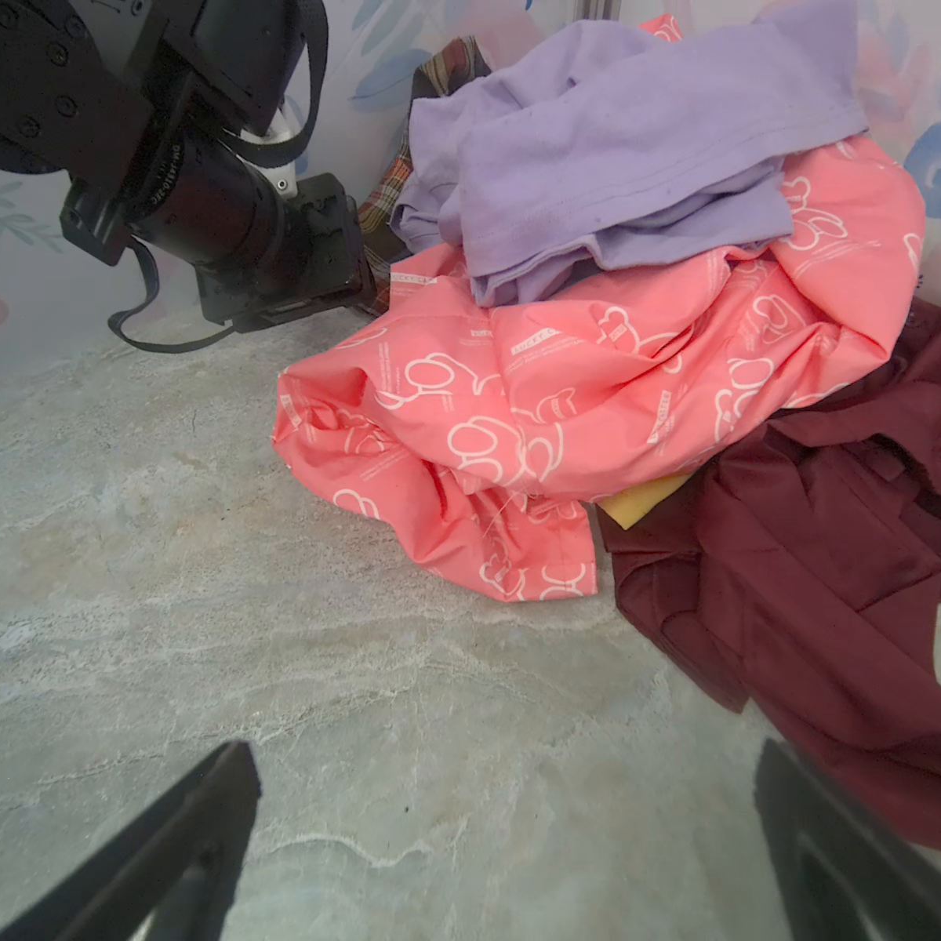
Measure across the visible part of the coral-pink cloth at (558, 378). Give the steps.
True size ≈ 38.6 cm
Edge pixels: (380, 519), (864, 137)
Size in pixels = sqrt((864 - 380)^2 + (519 - 137)^2) = 617 px
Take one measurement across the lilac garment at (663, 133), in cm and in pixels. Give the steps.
True size ≈ 33.5 cm
Edge pixels: (399, 201), (851, 86)
Size in pixels = sqrt((851 - 399)^2 + (201 - 86)^2) = 466 px
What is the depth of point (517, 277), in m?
0.309
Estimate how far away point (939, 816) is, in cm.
23.9
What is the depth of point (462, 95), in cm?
42.1
